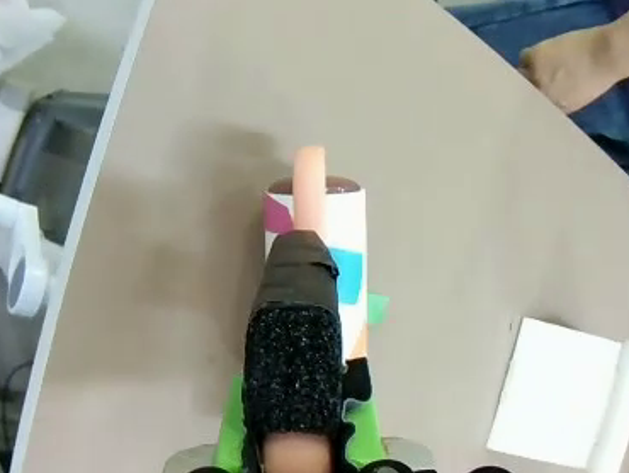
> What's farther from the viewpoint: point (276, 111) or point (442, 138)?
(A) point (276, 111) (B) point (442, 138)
B
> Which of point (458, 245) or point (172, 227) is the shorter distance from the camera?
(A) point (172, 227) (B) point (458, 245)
A
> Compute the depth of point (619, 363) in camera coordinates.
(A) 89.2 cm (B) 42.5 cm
B
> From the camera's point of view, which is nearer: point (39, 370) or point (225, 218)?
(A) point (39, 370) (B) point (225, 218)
A
